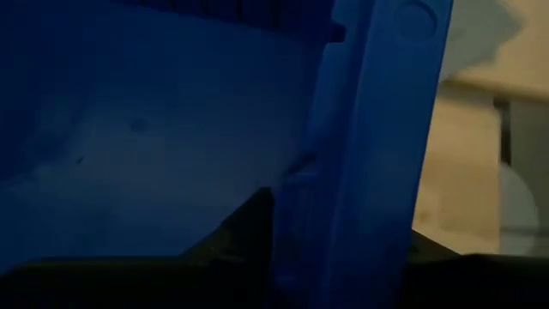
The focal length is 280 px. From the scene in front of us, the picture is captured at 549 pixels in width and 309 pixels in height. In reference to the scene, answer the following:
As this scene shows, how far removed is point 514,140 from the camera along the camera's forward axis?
0.347m

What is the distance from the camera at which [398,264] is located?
59 millimetres

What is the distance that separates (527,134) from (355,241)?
0.423 metres

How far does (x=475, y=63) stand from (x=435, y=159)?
0.151 m

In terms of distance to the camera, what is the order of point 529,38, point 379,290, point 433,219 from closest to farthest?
point 379,290
point 433,219
point 529,38

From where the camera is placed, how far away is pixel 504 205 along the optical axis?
0.328 meters

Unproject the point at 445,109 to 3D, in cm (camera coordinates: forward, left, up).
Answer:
(33.7, -20.6, 5.6)

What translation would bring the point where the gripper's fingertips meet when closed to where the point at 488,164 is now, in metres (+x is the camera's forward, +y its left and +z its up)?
(0.225, -0.246, 0.008)

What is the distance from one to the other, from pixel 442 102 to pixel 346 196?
1.124 ft

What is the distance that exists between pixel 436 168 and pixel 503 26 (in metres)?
0.238

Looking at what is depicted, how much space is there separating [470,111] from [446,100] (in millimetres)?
34

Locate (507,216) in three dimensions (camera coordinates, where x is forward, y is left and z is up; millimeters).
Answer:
(325, -272, -72)

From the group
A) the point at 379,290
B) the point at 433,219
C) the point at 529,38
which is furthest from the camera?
the point at 529,38

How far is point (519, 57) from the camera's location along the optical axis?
370 mm

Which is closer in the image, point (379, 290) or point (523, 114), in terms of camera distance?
point (379, 290)

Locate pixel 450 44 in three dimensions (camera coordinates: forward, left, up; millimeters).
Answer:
(368, -232, 148)

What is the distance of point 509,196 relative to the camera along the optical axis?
0.330 meters

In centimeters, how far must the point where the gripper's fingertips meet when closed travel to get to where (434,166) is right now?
27.6

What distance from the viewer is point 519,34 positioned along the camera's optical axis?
378 mm

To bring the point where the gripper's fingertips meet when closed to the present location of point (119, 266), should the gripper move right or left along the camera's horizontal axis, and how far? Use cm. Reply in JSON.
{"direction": "left", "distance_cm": 3.1}

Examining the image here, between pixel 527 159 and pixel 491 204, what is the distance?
81mm

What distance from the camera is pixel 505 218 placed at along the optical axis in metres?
0.325

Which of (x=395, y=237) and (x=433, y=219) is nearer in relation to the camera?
(x=395, y=237)

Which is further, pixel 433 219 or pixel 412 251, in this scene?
pixel 433 219

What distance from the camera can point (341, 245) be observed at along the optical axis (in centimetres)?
5.9

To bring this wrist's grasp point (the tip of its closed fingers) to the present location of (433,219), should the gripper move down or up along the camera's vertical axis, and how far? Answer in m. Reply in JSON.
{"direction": "down", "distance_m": 0.053}

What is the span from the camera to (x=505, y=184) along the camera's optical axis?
33.3 centimetres
